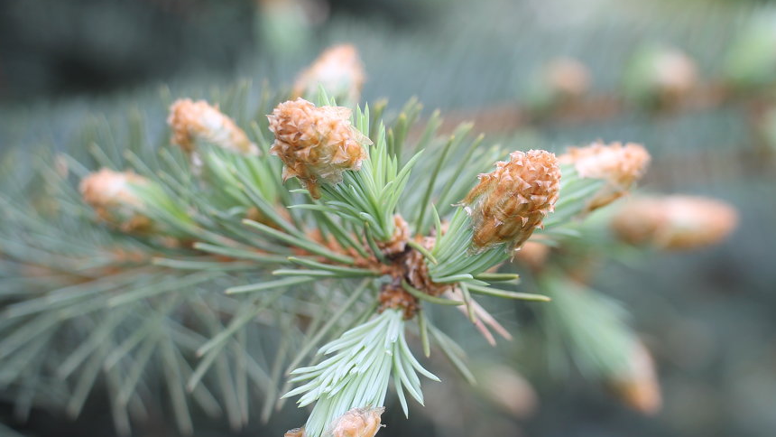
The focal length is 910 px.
Query: What does the brown bud sheath at (675, 222) measure across (m)?
Result: 0.008
Query: Work out how far the brown bud sheath at (675, 222) is from the camera's viewpoint. Give it in m.
Result: 0.136
Query: what length is the brown bud sheath at (675, 222)
Give it in m.
Result: 0.019
